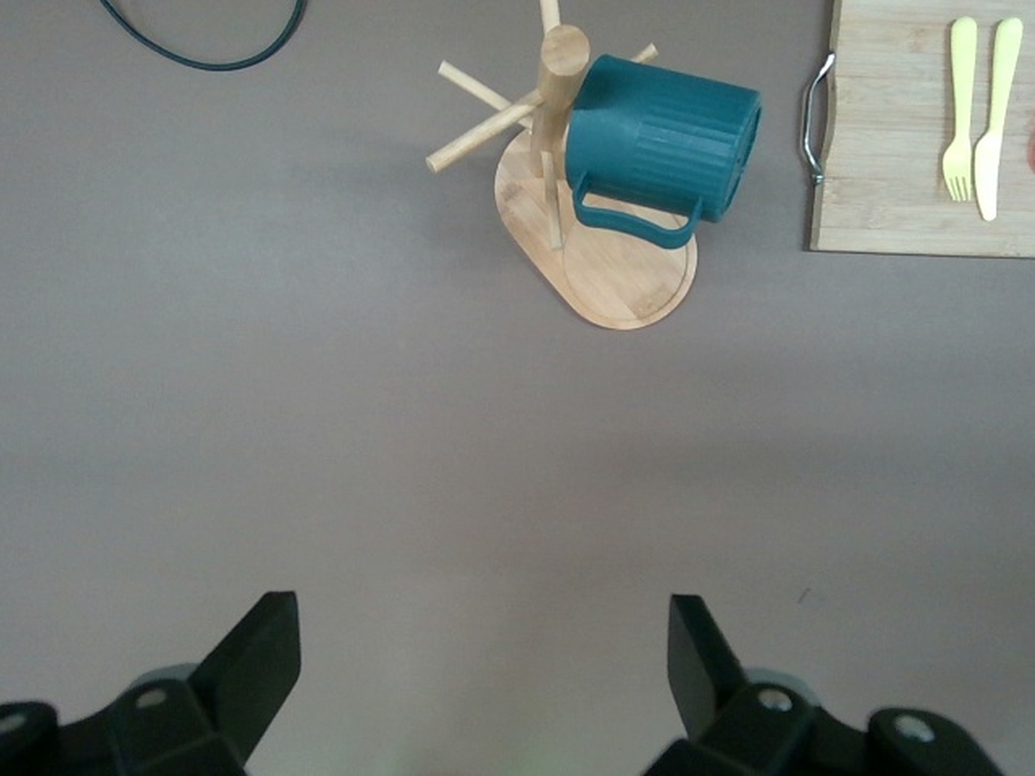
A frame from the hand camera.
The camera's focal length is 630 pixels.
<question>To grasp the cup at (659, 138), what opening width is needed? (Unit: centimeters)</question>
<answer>About 10.1 cm</answer>
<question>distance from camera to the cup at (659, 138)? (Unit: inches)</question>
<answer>About 13.7 in</answer>
